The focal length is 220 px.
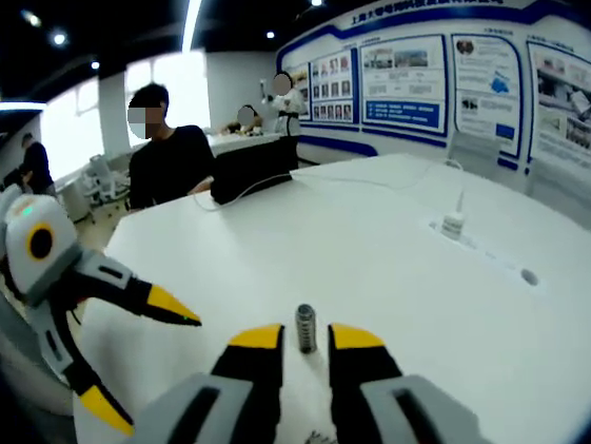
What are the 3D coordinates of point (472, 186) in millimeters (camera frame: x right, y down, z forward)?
(568, -116, 540)

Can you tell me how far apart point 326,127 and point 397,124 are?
1.40m

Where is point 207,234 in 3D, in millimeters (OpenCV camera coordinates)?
(-159, 23, 375)

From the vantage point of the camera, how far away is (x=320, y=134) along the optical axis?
346.5 centimetres

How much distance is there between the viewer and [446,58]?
124.4cm

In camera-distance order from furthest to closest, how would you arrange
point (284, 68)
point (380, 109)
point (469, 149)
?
point (284, 68)
point (380, 109)
point (469, 149)

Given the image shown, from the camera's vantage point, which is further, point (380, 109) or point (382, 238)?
point (380, 109)

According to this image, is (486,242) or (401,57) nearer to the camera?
(486,242)

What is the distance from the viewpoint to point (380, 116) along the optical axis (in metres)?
2.26

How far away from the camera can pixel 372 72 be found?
2.08 metres

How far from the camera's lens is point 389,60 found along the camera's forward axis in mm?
1803

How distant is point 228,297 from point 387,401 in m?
0.22

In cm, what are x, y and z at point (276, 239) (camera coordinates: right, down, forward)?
(-3.0, 2.8, 34.6)

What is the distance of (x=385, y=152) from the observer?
2.42 m

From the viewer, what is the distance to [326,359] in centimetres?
16.5

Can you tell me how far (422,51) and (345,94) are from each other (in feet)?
4.40

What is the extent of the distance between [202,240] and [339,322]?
0.26 meters

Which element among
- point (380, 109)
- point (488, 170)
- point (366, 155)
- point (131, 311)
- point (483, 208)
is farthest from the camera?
point (366, 155)

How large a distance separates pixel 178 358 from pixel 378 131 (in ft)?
9.11

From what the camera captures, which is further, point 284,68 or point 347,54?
point 284,68

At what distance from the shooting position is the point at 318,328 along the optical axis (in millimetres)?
197

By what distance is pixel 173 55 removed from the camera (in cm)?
290.4

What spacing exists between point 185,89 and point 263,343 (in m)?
4.75
